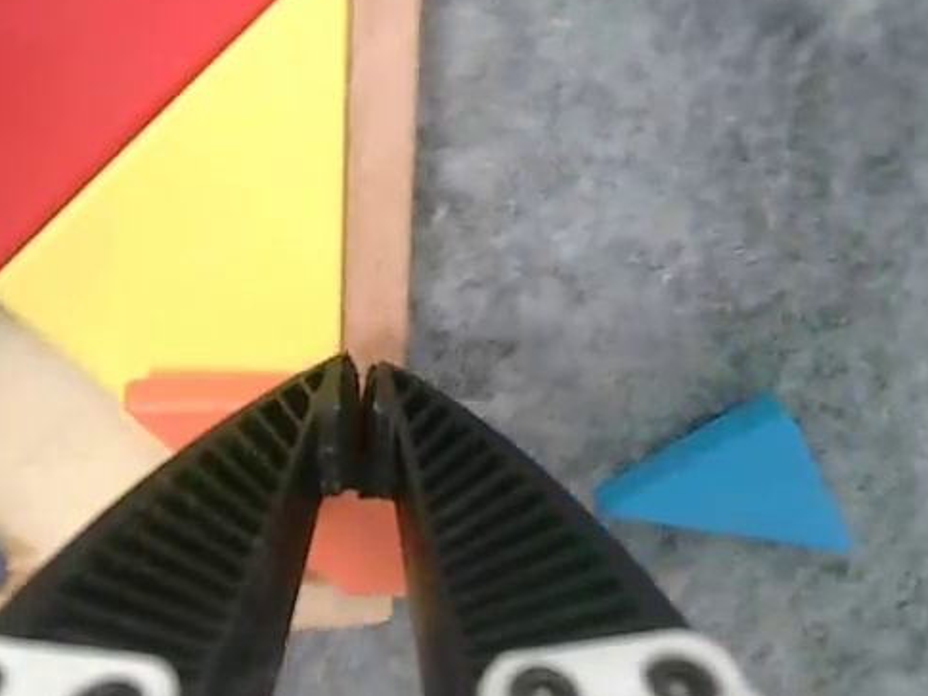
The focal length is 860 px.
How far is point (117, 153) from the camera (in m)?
0.126
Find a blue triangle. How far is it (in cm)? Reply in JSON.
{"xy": [741, 477], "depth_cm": 14.5}
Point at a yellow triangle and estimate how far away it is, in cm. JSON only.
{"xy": [196, 257], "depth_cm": 13.2}
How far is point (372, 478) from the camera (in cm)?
12.3
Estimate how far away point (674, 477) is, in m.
0.145
